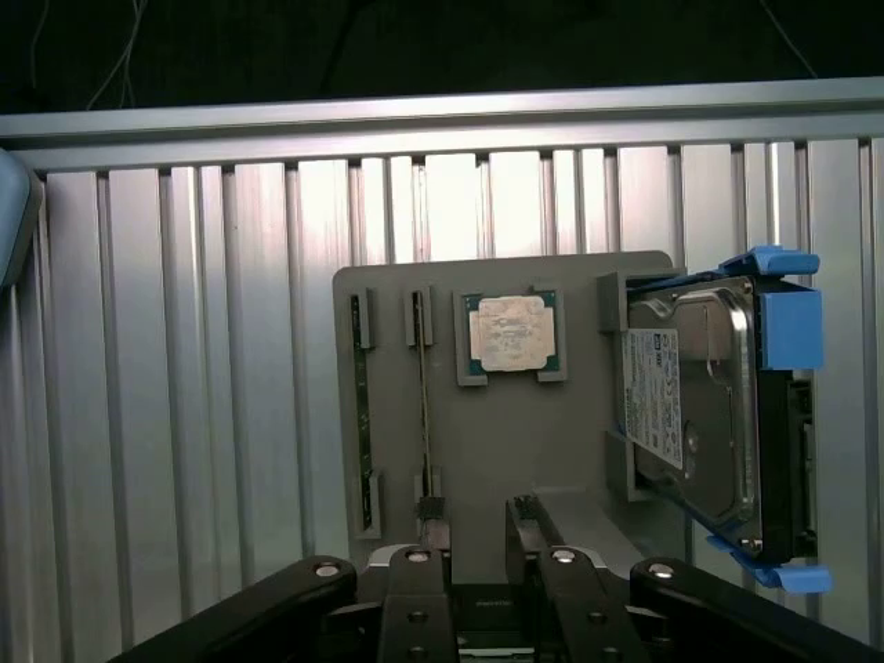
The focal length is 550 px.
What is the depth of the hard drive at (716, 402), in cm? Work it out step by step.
True size ≈ 10.0 cm
Opposite edges: (713, 279), (721, 538)
Size in pixels = √((721 - 713)² + (538 - 279)²) = 259 px
Depth = focal length × true size / size in pixels = 550 × 10.0 / 259 = 21.2 cm
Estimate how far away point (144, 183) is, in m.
0.34
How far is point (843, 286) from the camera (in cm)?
33.8
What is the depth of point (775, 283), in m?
0.18
